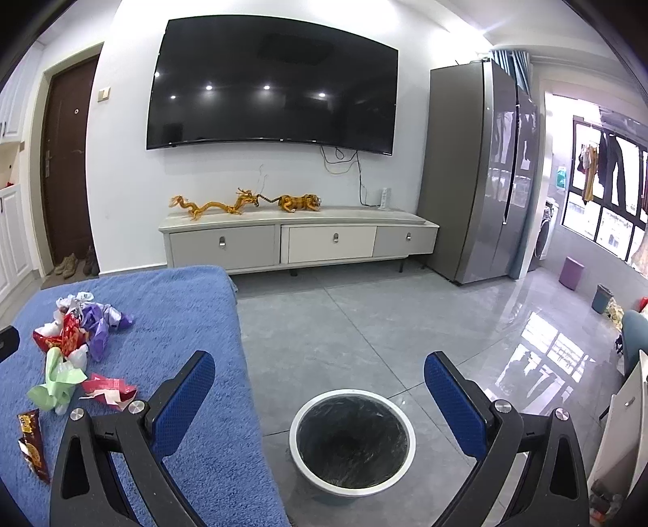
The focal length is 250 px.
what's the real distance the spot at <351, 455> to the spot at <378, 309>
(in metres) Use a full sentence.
A string stretched from the spot at <351, 455> to the spot at <378, 309> would measure 0.88 m.
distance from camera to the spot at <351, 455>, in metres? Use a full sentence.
The photo places the spot at <351, 455> at a depth of 0.52 m.
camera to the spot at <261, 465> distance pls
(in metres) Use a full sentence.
The camera is separated from the spot at <261, 465> by 0.18 m.
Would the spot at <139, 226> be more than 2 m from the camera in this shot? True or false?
false
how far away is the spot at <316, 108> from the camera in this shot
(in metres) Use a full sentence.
The estimated depth of the spot at <316, 108> from the camera is 1.22 m.
